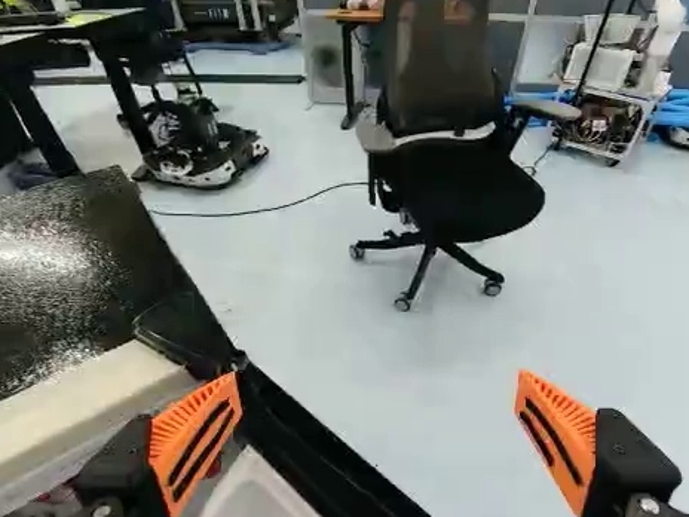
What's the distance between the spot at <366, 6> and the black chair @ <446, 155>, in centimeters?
189.0 centimeters
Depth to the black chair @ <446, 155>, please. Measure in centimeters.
133.7 centimeters
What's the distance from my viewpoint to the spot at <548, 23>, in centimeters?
277.5 centimeters
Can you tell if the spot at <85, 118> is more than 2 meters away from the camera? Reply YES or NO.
YES
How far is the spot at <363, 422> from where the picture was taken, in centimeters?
100.6 centimeters
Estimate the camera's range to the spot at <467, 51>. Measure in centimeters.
120.8 centimeters
